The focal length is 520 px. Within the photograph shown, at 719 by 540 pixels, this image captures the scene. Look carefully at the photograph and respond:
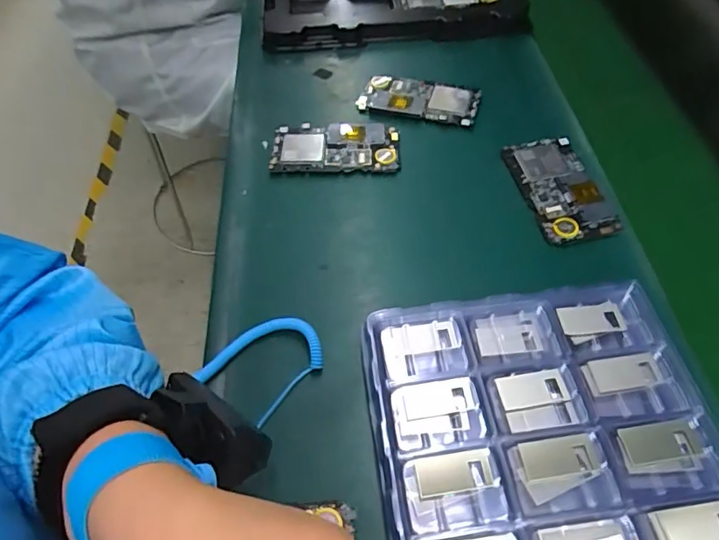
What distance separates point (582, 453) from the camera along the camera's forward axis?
31.5 centimetres

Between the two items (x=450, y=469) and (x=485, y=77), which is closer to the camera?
(x=450, y=469)

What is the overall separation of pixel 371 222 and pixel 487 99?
216 millimetres

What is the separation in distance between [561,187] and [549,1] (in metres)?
0.40

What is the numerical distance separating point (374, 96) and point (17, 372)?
0.44 meters

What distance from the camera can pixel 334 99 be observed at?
582 mm

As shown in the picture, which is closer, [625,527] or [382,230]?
[625,527]

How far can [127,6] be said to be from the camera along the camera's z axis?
30.36 inches

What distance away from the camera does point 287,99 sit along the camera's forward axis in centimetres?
58.5

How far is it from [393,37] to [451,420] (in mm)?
492

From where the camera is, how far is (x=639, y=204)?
83.7 centimetres

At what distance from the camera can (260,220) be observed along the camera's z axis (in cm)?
47.8

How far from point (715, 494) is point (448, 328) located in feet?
0.59

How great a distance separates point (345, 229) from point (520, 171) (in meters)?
0.18

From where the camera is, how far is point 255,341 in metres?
0.40

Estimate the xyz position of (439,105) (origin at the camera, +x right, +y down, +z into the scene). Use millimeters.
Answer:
(85, -175, 555)

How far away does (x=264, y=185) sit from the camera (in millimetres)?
503

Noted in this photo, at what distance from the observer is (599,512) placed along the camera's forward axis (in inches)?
11.58

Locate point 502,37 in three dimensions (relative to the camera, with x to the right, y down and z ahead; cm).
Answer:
(17.4, -28.1, 63.5)

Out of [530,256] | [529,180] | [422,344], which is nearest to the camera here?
[422,344]

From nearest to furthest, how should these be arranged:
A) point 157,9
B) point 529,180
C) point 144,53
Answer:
point 529,180 < point 157,9 < point 144,53

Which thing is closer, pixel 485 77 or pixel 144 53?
pixel 485 77

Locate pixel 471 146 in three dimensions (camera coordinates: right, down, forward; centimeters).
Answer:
(11.2, -12.4, 52.7)
